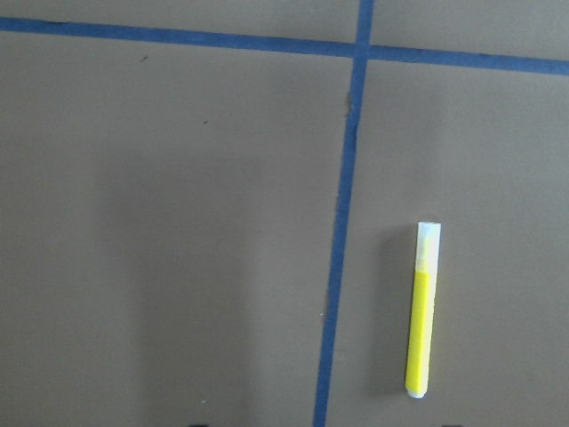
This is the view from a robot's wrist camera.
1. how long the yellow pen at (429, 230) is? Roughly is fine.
13 cm.
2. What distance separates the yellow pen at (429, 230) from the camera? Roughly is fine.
The depth is 30 cm.
